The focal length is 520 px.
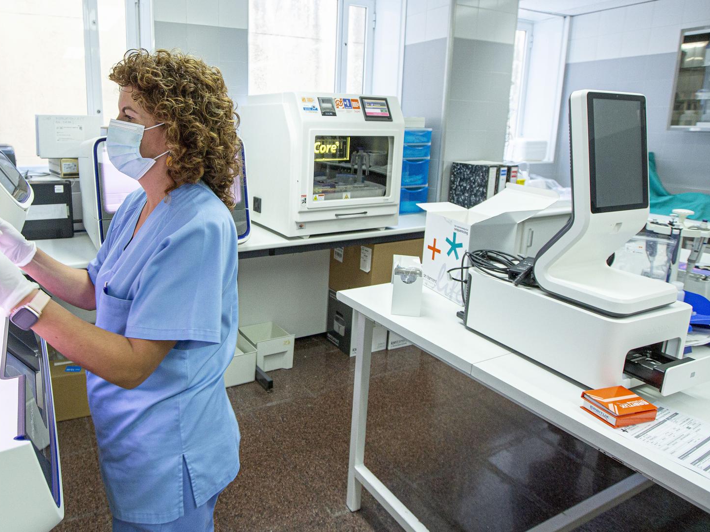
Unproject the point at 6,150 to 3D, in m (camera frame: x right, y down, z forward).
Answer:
(-1.61, -0.54, 2.27)

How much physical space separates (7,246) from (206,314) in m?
0.53

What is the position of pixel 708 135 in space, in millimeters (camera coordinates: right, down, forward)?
(2890, -1074, 4628)

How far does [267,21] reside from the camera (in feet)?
11.1

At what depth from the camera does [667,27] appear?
4.76 metres

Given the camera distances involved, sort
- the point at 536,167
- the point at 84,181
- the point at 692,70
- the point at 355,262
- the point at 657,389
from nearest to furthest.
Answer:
the point at 657,389
the point at 84,181
the point at 355,262
the point at 692,70
the point at 536,167

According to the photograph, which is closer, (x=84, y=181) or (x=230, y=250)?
(x=230, y=250)

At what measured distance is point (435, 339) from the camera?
1.58 metres

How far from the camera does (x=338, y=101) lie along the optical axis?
2648mm

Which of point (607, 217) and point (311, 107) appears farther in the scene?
point (311, 107)

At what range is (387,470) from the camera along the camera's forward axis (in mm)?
2195

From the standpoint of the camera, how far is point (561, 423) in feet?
4.03

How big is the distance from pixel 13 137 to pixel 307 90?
1.94 m

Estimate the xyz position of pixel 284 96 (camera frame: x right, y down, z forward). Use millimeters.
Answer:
(-351, -835, 2554)

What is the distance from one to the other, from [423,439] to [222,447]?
1451 millimetres

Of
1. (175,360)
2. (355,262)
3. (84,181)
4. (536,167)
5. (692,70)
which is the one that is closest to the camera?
(175,360)

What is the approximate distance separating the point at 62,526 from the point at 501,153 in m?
3.55

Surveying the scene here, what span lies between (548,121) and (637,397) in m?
4.93

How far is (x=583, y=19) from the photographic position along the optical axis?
5.29 metres

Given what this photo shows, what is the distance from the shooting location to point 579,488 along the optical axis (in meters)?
2.22

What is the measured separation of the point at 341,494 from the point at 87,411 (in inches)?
50.3

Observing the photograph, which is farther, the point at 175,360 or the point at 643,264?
the point at 643,264

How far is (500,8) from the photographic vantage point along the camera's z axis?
372 centimetres
